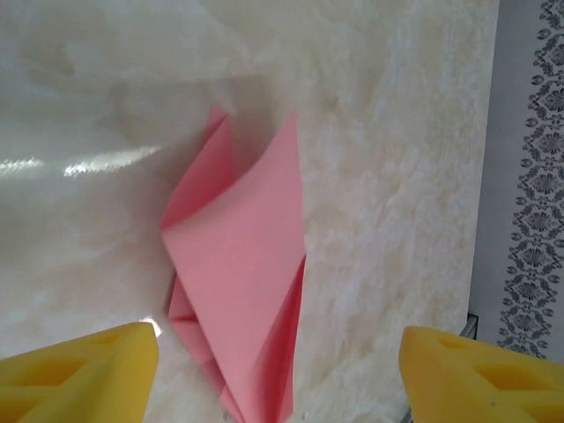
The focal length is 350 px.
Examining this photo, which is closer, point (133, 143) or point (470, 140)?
point (133, 143)

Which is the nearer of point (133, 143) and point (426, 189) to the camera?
point (133, 143)

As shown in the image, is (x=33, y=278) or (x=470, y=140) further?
(x=470, y=140)

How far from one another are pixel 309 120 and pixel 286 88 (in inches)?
1.02

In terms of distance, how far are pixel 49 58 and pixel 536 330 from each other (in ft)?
2.422

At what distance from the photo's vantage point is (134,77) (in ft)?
0.415

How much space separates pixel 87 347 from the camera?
7.4 centimetres

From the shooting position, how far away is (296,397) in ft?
0.776

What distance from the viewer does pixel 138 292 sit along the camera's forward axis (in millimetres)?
141

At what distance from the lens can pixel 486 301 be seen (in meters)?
0.616

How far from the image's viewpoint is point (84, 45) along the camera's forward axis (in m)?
0.113

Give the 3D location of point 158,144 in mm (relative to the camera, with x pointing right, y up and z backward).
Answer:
(-47, 28, -137)

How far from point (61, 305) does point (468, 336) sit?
26.44 inches

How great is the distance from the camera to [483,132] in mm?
484

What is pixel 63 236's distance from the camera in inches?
4.61

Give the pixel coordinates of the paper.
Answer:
(238, 300)

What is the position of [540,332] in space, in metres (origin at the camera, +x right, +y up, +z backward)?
(0.446, -0.199, -0.578)

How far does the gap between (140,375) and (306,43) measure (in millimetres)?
178
